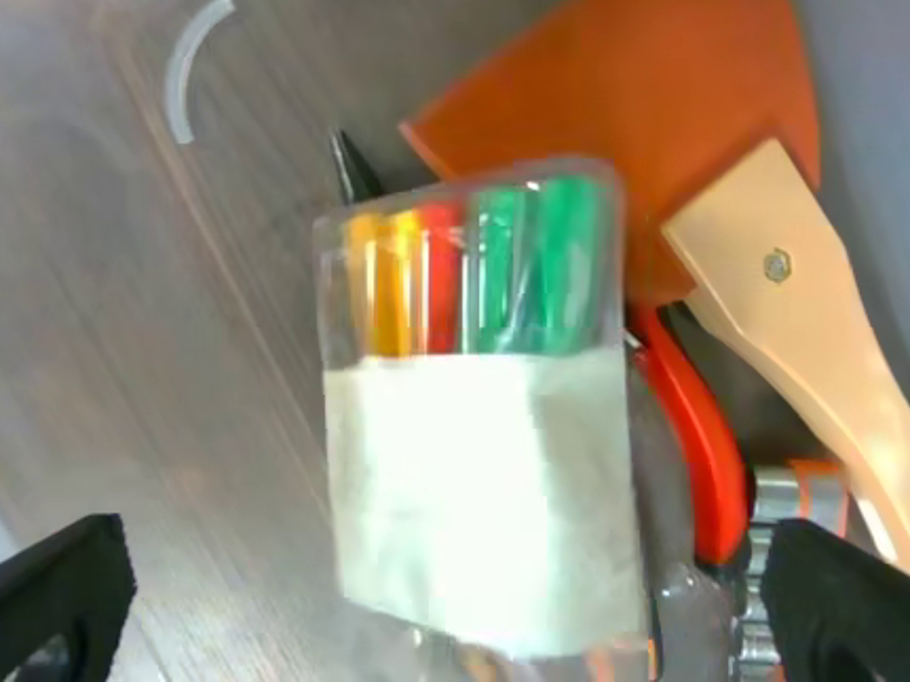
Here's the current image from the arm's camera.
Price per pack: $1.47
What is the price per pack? $1.47 per pack
Looking at the image, how far left or right of the fingertips is the point at pixel x=822, y=347, in millimeters? Approximately 93mm to the right.
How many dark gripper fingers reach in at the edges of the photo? There are two dark gripper fingers.
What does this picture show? It shows a clear plastic pouch of colourful items with a pale label, lying among assorted tools on a dark, wood-grained surface.
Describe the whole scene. A clear pouch holding yellow, red and green items behind a pale panel lies in the middle of a dark, wood-grained surface. To its right are an orange-brown flat piece, a tan handle-like part with a metal fastener, a curved red handle and some shiny metal cylinders. Dark gripper fingers show at the lower left and lower right.
